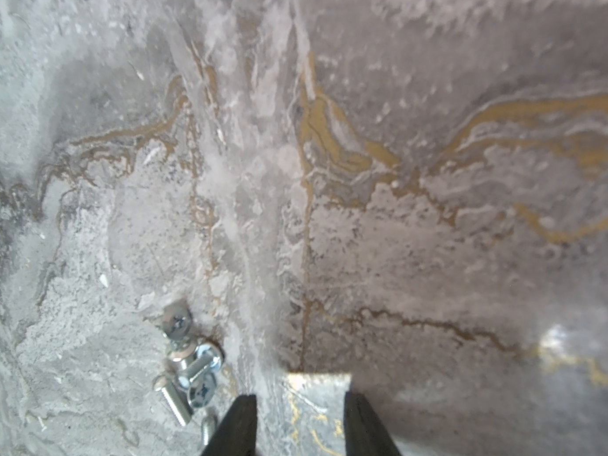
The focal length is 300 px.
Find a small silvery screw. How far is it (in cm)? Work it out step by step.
Pixel: (162, 385)
Opposite edges: (156, 377), (189, 421)
Size in pixels = sqrt((189 - 156)^2 + (421 - 377)^2) = 55 px
True size ≈ 2.4 cm
Depth = focal length * true size / size in pixels = 300 * 2.4 / 55 = 13.1 cm
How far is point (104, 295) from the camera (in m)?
0.140
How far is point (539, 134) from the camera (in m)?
0.062
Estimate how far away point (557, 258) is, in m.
0.065
